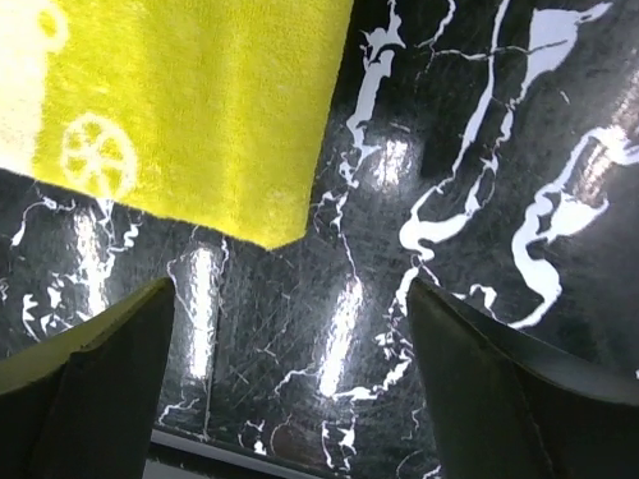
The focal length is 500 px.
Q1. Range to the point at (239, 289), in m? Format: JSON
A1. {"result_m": 0.22}

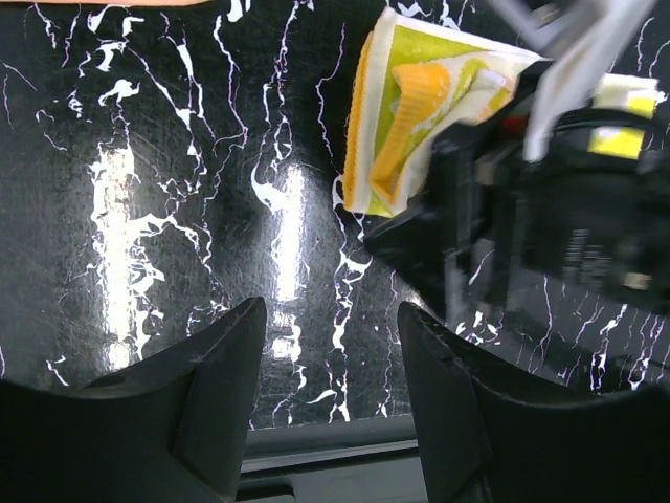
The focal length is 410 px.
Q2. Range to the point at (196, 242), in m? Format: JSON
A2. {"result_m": 0.26}

